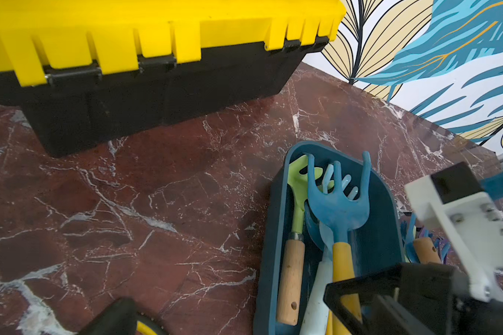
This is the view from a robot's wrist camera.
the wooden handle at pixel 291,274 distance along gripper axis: 12.5 cm
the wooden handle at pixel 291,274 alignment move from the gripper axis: right by 4.1 cm; down by 12.7 cm
